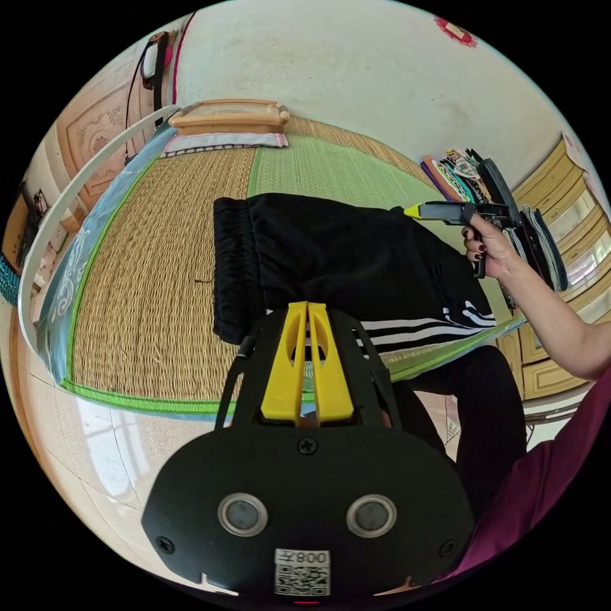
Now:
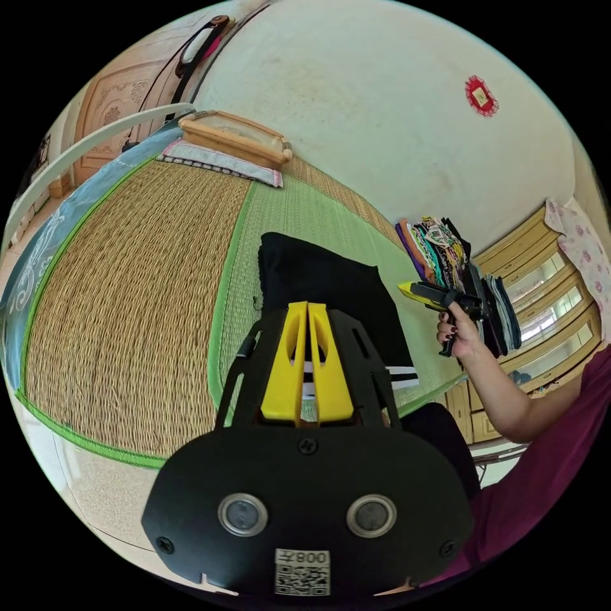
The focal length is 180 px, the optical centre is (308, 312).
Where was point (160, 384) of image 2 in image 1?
[197, 332]
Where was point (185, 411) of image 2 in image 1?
[220, 353]
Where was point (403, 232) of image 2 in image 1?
[430, 170]
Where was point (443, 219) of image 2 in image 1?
[467, 151]
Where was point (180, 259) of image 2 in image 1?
[203, 227]
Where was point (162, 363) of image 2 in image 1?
[197, 314]
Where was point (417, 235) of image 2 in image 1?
[445, 170]
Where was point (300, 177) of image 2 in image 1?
[304, 133]
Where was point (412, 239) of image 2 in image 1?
[441, 175]
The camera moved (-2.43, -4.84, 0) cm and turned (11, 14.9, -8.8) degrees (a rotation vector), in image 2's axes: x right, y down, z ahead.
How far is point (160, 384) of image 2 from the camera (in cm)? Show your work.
Same point in image 1: (197, 332)
Lens distortion: too large to triangulate
Depth by eye ≈ 15.3 cm
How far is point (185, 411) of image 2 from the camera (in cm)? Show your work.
Same point in image 1: (220, 353)
Lens distortion: too large to triangulate
Depth by eye ≈ 15.7 cm
